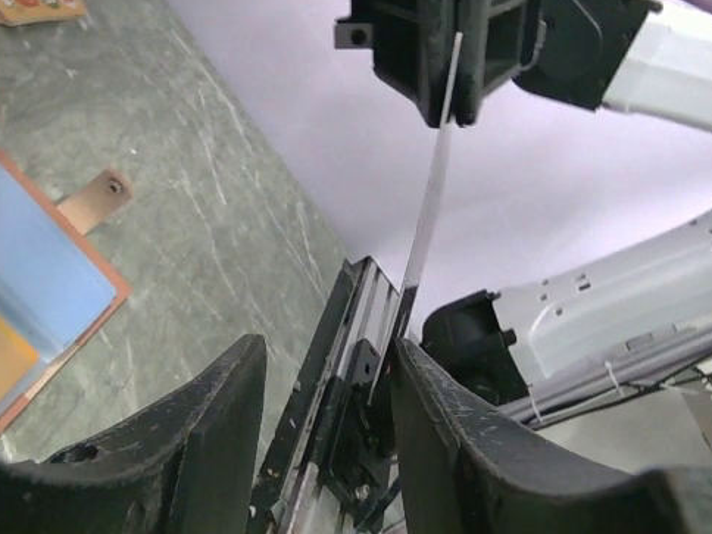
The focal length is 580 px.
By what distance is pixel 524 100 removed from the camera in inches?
25.83

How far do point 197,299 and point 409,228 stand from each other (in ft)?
1.301

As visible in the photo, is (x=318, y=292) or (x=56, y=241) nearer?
(x=56, y=241)

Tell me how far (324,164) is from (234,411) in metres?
0.634

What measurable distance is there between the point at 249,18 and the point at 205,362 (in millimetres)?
447

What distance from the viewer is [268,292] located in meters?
0.486

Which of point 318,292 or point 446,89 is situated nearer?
point 446,89

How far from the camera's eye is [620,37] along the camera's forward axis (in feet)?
0.949

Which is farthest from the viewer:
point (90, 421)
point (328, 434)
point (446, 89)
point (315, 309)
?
point (315, 309)

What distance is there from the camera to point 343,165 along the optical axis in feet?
2.342

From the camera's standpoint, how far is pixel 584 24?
10.82 inches

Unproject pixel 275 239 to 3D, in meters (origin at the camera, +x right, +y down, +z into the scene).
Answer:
(-0.077, -0.027, 0.550)

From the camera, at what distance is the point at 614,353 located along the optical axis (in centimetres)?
76.1

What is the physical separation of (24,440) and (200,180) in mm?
286

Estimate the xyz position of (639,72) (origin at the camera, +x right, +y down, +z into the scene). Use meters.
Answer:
(0.145, -0.099, 0.301)

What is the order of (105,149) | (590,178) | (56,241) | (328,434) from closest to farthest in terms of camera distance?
(56,241), (105,149), (328,434), (590,178)

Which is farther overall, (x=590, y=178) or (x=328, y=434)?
(x=590, y=178)

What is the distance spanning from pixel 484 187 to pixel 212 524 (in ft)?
2.172

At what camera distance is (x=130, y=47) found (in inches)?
19.52

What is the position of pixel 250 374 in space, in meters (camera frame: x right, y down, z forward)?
(-0.022, 0.022, 0.119)

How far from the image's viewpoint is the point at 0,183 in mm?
284

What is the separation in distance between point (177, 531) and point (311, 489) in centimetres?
35.4

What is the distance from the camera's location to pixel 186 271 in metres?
0.401
